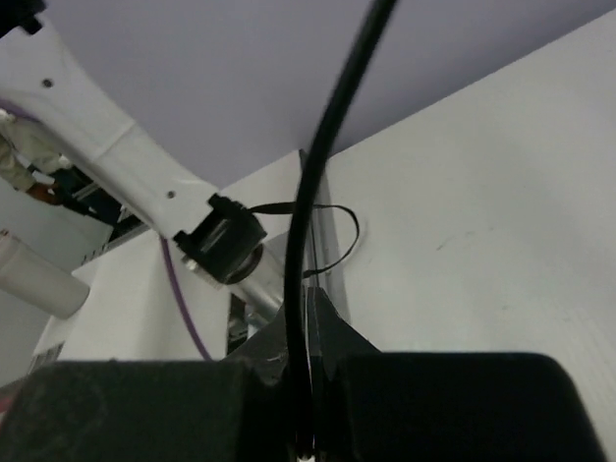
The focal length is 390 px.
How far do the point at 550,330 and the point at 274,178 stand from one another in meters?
0.47

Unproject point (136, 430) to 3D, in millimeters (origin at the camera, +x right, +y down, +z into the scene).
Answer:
(-14, 16, 31)

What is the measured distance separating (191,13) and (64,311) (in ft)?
1.91

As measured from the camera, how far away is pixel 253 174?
0.71 metres

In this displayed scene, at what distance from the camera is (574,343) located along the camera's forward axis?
11.55 inches

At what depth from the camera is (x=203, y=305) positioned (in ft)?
1.81

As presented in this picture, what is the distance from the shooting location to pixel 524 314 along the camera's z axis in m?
0.33

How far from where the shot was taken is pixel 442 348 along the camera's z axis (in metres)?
0.34

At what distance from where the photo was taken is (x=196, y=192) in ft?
1.17

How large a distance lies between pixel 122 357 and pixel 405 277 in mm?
436

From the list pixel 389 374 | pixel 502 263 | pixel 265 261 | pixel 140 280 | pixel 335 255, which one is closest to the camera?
pixel 389 374

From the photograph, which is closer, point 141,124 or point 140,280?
point 141,124

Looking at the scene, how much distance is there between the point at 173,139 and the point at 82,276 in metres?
0.41

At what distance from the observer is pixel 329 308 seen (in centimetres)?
12.1

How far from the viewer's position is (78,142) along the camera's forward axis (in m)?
0.30

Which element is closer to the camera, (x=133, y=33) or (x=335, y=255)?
(x=335, y=255)

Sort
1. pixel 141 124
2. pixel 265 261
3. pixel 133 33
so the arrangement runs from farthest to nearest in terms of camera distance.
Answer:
pixel 141 124 > pixel 133 33 > pixel 265 261

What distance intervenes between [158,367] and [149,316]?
0.63m

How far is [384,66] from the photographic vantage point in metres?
0.58

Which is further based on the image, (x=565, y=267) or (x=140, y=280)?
(x=140, y=280)

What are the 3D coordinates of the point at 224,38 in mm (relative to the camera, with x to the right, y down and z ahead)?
(-118, -270, 543)

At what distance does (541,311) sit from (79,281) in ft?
2.61

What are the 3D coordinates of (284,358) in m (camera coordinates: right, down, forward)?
(-0.005, 0.027, 0.082)
